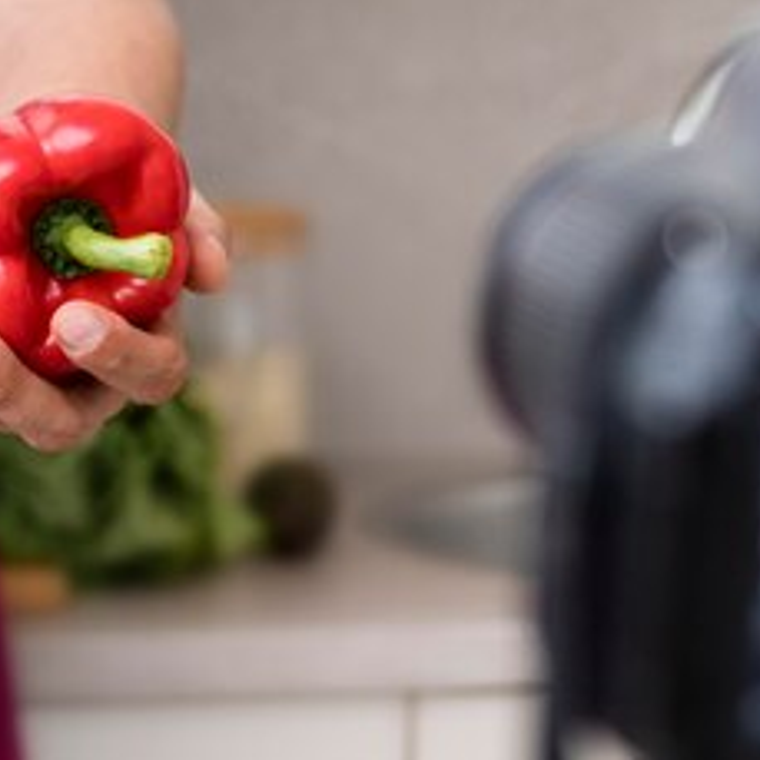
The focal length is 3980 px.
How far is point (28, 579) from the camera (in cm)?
204.0
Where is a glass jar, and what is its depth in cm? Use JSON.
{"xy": [257, 343], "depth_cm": 229.5}
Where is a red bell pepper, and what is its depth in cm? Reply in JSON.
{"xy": [58, 220], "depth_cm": 143.3}
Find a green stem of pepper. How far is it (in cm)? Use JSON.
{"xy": [94, 243], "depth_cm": 141.6}
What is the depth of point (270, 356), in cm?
228.9
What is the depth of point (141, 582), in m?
2.116
